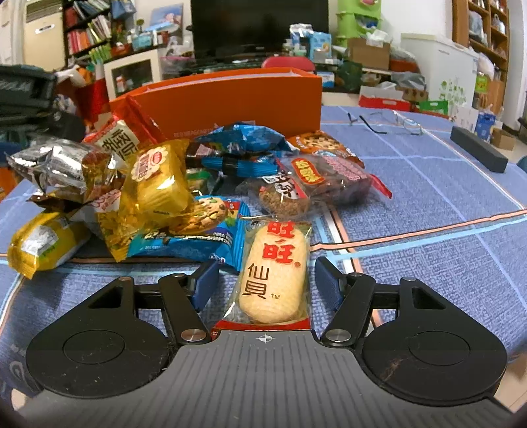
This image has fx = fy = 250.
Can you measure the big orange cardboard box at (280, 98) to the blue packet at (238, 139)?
117 mm

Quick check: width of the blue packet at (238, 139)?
30 mm

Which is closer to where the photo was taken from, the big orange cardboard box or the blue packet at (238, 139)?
The blue packet

